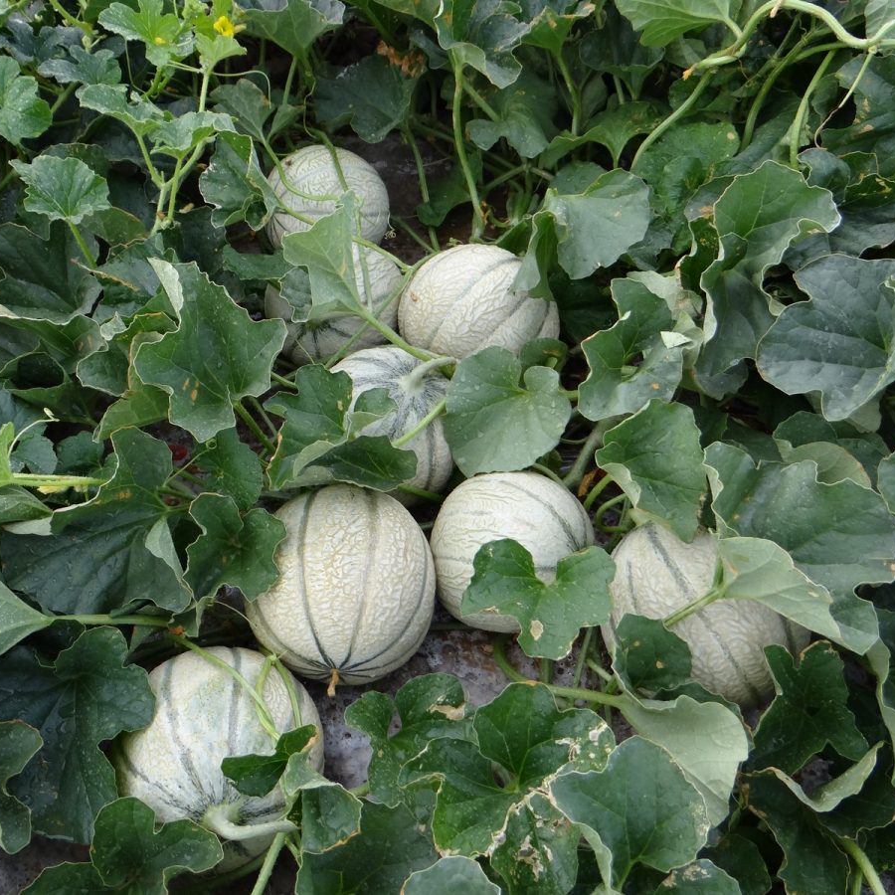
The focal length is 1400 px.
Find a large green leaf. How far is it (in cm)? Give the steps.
Pixel: (747, 262)
Endpoints: (707, 390), (783, 166)
Apparent span = sqrt((783 - 707)**2 + (390 - 166)**2) = 237 px
True span ~ 16.6 cm
Distance from the camera = focal length * true span / apparent span = 1400 * 16.6 / 237 = 98.1 cm
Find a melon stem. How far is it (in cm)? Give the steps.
Pixel: (240, 830)
Endpoints: (200, 818), (295, 829)
Apparent span = sqrt((295 - 200)**2 + (829 - 818)**2) = 96 px
True span ~ 6.1 cm
Distance from the camera = focal length * true span / apparent span = 1400 * 6.1 / 96 = 89.0 cm
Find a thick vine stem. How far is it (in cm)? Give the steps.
Pixel: (464, 153)
Endpoints: (450, 53), (478, 241)
Apparent span = sqrt((478 - 450)**2 + (241 - 53)**2) = 190 px
True span ~ 15.7 cm
Distance from the camera = focal length * true span / apparent span = 1400 * 15.7 / 190 = 115.7 cm
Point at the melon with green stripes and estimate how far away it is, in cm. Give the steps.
Pixel: (210, 738)
Endpoints: (218, 869), (244, 649)
Apparent span = sqrt((244 - 218)**2 + (869 - 649)**2) = 222 px
True span ~ 14.6 cm
Distance from the camera = focal length * true span / apparent span = 1400 * 14.6 / 222 = 92.1 cm
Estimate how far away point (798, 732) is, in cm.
90.1
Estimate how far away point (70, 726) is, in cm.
93.5
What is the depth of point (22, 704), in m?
0.935
